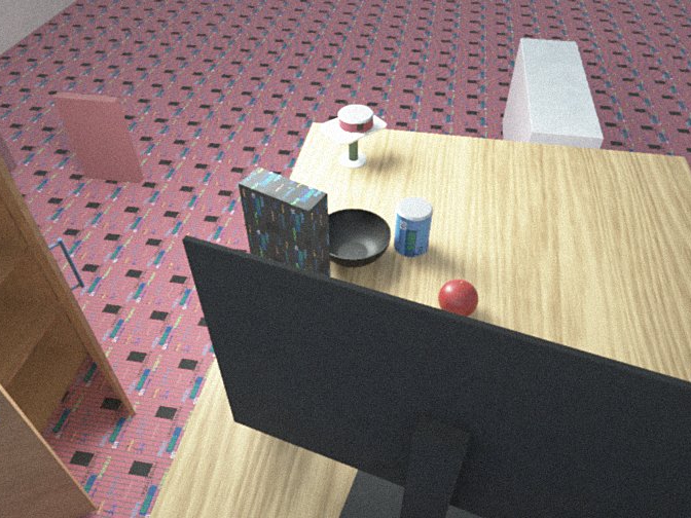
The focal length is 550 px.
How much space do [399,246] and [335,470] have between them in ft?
1.593

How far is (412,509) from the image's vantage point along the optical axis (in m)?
0.698

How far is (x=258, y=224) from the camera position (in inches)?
40.83

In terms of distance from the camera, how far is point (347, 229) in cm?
120.2

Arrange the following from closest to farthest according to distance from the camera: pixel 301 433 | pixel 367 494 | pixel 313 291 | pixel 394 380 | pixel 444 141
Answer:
pixel 313 291
pixel 394 380
pixel 301 433
pixel 367 494
pixel 444 141

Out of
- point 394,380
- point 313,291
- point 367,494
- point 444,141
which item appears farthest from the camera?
point 444,141

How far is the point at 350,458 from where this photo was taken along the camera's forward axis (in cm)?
73.2

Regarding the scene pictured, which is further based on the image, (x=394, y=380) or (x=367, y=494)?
(x=367, y=494)

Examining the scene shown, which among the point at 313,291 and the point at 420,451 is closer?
the point at 313,291

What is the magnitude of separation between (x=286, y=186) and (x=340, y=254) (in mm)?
237

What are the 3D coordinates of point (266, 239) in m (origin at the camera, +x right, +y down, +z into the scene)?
(-0.150, -0.036, 1.054)

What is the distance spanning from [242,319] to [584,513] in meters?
0.428

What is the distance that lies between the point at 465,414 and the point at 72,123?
2.451 metres

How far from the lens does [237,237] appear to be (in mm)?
2376

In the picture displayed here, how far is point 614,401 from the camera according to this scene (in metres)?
0.465

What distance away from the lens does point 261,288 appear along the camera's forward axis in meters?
0.551

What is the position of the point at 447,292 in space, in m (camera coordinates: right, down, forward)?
(0.187, 0.061, 1.012)

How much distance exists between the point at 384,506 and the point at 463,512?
0.368 ft

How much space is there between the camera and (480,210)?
1275 millimetres

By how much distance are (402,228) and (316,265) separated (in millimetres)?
199

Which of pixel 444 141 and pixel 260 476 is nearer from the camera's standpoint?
pixel 260 476

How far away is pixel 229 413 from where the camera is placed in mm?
906

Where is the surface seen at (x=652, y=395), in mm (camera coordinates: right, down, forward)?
(246, 109, 443)
